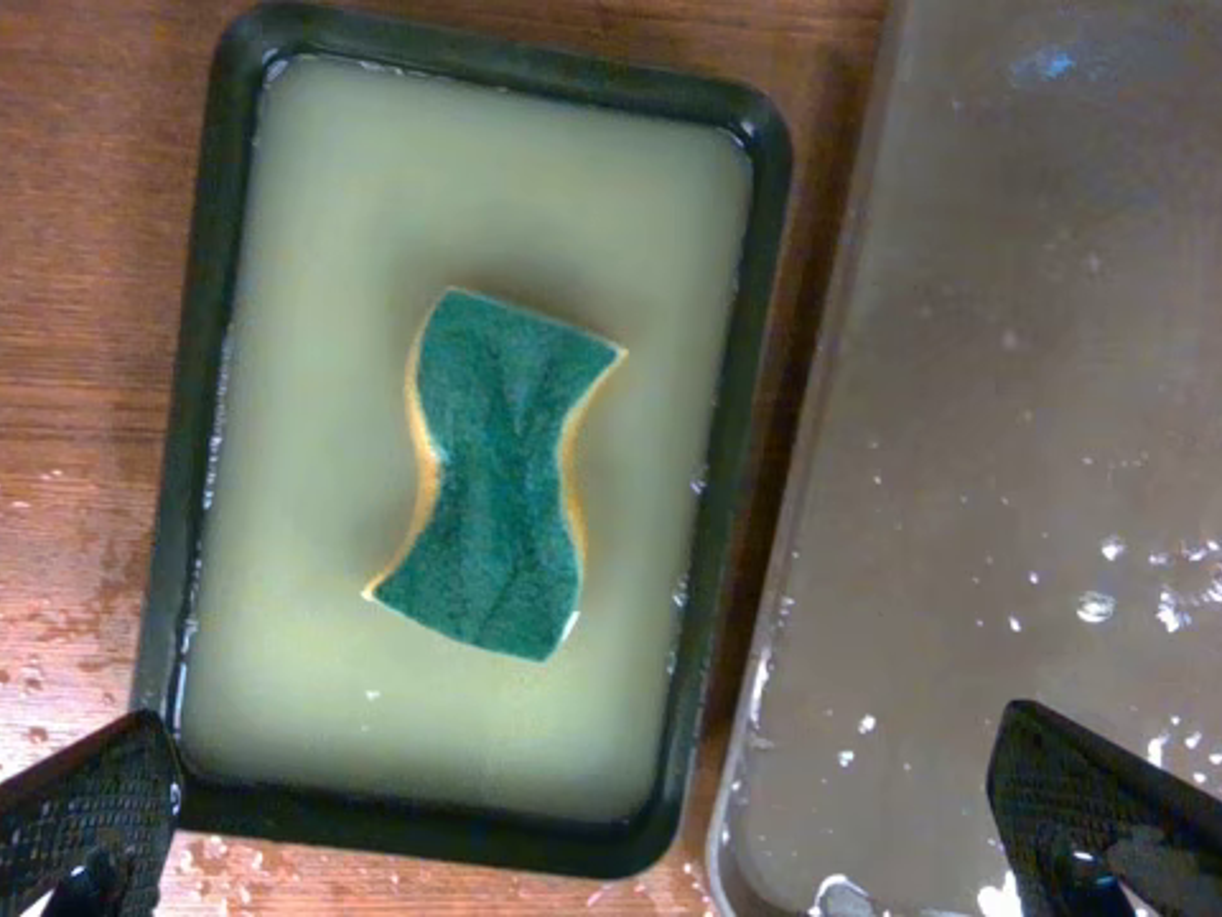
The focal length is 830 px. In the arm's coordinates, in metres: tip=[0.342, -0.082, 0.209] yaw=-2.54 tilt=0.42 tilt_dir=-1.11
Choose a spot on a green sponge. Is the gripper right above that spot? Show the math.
Green sponge: pixel (505, 368)
Where the gripper would land: (552, 539)
Offset right in the picture ≈ -0.016 m
Offset up in the picture ≈ 0.057 m
Picture right, in the arm's axes = (cos(yaw), sin(yaw)) = (cos(-2.54), sin(-2.54)) = (-0.824, -0.566)
Picture up, in the arm's axes = (-sin(yaw), cos(yaw)) = (0.566, -0.824)
Move = offset right · picture right + offset up · picture up = -0.016 · (-0.824, -0.566) + 0.057 · (0.566, -0.824) = (0.045, -0.038) m
Goal = tip + move = (0.342, -0.082) + (0.045, -0.038) = (0.387, -0.120) m
Distance to move = √(0.045² + (-0.038)²) = 0.059 m
Lined up (within 0.02 m)? 0.059 ≥ 0.02, so no
